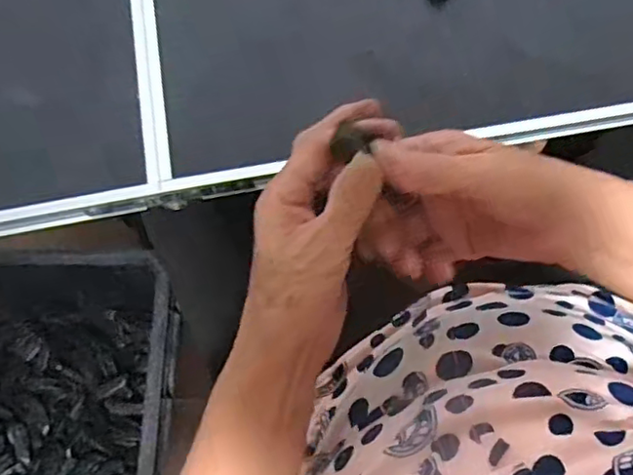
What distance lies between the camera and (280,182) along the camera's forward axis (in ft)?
1.059

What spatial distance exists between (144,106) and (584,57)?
0.362 meters

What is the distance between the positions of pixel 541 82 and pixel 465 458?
1.127 ft

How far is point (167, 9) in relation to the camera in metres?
0.535

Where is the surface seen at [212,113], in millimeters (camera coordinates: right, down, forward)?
(-79, -99, 510)

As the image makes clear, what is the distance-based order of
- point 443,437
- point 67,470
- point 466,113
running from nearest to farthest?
1. point 443,437
2. point 466,113
3. point 67,470

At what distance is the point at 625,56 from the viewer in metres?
0.481

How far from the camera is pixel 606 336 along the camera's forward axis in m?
0.345

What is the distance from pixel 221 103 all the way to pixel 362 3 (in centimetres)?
14.9

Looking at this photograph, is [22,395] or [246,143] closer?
[246,143]

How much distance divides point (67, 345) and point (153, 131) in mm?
565

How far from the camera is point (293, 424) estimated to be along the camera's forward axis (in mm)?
328

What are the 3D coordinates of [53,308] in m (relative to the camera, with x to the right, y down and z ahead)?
(-0.369, 0.104, 0.958)

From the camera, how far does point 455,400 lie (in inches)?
11.39

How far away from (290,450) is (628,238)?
8.37 inches

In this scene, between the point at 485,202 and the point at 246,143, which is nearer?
the point at 485,202

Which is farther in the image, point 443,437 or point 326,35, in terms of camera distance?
point 326,35

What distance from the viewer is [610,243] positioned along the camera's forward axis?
306 millimetres

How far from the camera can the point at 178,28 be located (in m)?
0.530

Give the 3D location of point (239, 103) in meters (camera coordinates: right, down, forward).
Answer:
(-0.059, -0.108, 0.514)

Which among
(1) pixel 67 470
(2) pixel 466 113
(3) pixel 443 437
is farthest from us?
(1) pixel 67 470

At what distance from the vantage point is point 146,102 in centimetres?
51.2

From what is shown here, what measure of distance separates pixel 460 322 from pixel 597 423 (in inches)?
4.35
